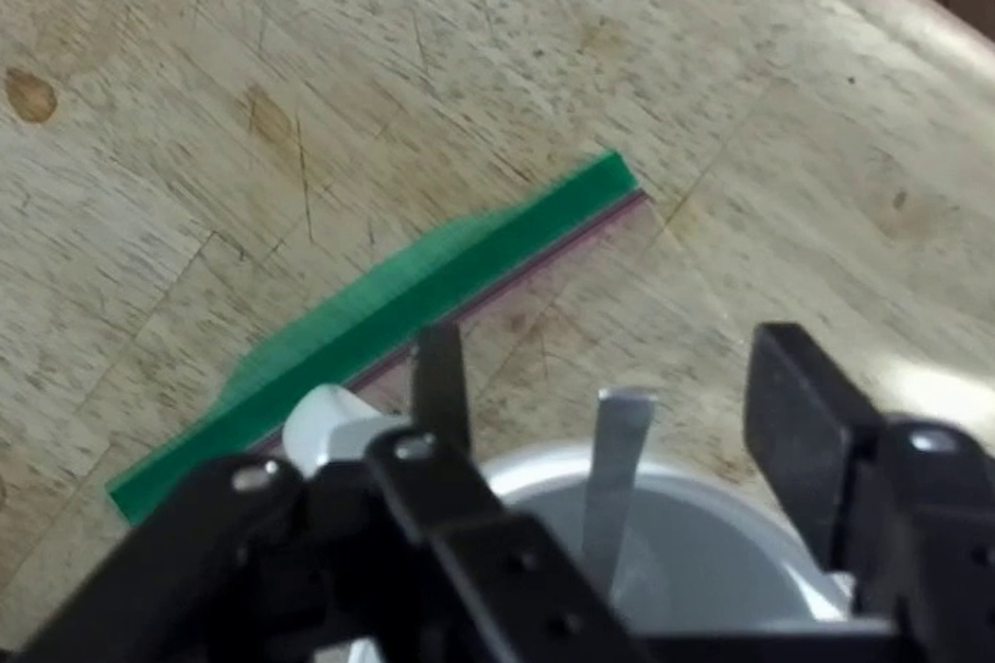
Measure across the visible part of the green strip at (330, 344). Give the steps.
True size ≈ 16.5 cm
Opposite edges: (110, 490), (618, 155)
Size in the image = √((618 - 110)² + (490 - 155)²) = 609 px
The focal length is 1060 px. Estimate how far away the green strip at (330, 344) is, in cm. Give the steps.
Depth = focal length · true size / size in the image = 1060 · 16.5 / 609 = 28.7 cm
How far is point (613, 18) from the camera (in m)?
0.29
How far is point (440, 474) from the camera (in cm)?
12.0
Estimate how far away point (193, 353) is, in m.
0.29
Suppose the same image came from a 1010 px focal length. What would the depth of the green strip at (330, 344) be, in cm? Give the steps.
Depth = focal length · true size / size in the image = 1010 · 16.5 / 609 = 27.4 cm
